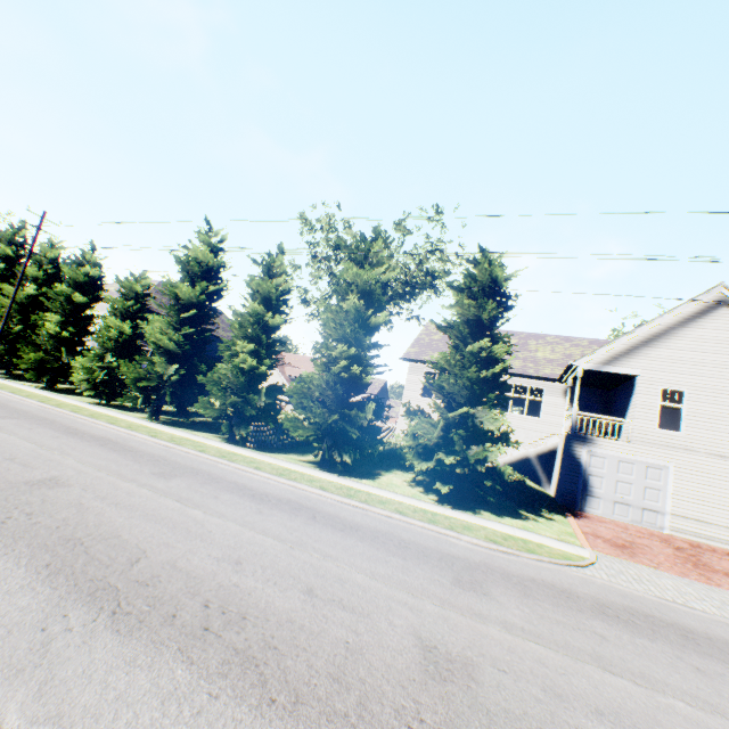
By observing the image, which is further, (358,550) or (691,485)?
(691,485)

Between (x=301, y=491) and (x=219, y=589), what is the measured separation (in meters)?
6.63

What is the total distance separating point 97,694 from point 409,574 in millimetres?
4910

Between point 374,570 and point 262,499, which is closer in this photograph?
point 374,570

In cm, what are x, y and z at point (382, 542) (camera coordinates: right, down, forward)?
(39, 396, 810)

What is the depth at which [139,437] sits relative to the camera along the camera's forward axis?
14.5 metres

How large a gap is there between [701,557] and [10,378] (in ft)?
134

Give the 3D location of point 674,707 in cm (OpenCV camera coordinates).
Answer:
(371, 410, 435)

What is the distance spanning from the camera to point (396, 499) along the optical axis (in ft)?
41.7

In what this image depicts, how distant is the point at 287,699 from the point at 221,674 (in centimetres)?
66

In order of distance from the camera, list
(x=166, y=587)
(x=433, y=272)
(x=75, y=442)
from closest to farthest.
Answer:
(x=166, y=587) → (x=75, y=442) → (x=433, y=272)

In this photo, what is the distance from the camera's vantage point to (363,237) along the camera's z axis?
18.0 m

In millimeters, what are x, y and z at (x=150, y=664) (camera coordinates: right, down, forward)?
(-1940, 2726, 3311)

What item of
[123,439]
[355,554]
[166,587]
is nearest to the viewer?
[166,587]

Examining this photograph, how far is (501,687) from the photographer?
407 cm

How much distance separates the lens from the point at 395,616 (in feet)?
16.6

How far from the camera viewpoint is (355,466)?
1708 cm

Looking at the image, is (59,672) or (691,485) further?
(691,485)

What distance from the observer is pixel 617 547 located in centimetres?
1248

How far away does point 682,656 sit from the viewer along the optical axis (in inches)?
224

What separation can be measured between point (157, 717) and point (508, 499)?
49.3 ft

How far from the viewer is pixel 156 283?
40.5m

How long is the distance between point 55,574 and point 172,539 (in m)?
1.75
